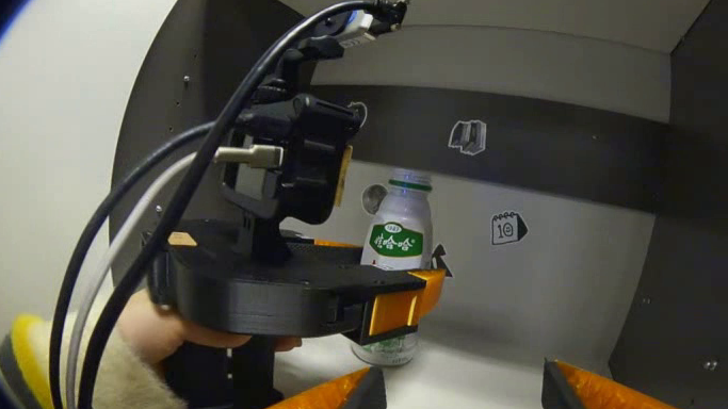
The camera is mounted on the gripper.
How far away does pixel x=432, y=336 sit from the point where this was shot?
360 millimetres.

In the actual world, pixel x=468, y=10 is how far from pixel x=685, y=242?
363 millimetres.

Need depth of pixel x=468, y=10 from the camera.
329 millimetres.

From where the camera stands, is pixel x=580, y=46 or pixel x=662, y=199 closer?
Pixel x=662, y=199.

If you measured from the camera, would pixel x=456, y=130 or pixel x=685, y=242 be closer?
Pixel x=685, y=242.

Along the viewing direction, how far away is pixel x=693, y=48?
175 millimetres.

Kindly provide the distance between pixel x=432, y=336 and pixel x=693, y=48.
459 millimetres.

